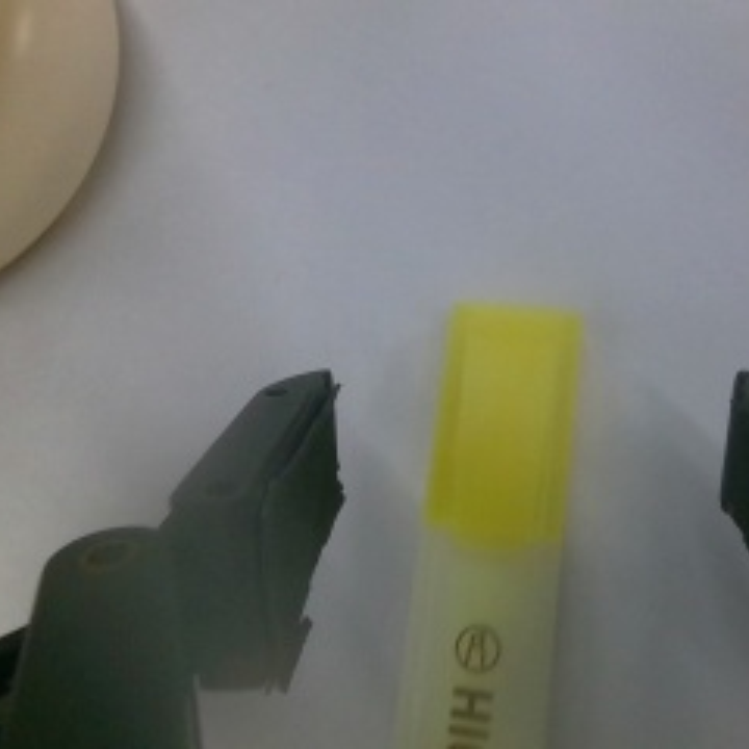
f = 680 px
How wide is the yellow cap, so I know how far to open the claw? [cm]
That'd be about 2.3 cm.
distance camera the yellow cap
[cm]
Its depth is about 11.6 cm.
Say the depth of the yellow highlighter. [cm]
11.6 cm, roughly.
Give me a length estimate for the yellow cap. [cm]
It's about 4.1 cm long.
